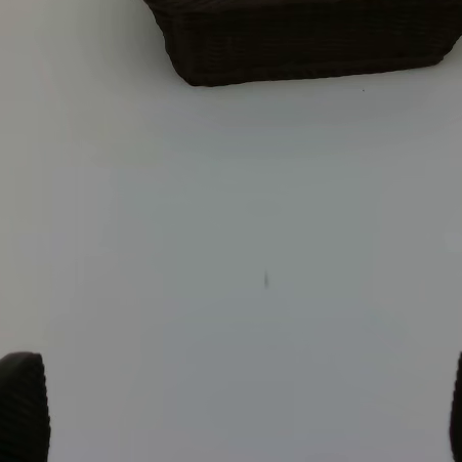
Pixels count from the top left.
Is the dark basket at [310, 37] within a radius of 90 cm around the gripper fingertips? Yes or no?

yes

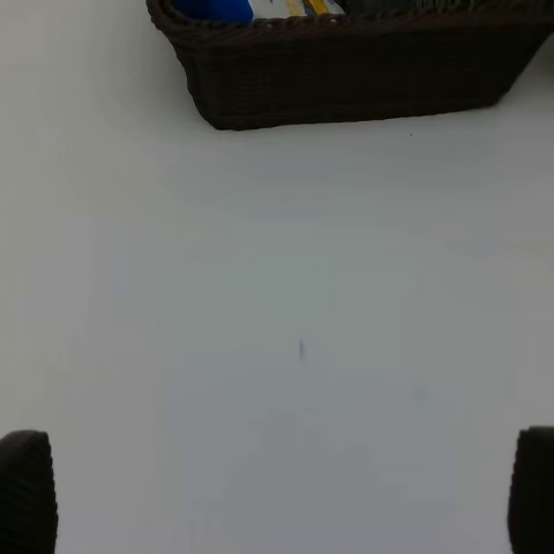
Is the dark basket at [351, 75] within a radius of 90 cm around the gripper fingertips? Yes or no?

yes

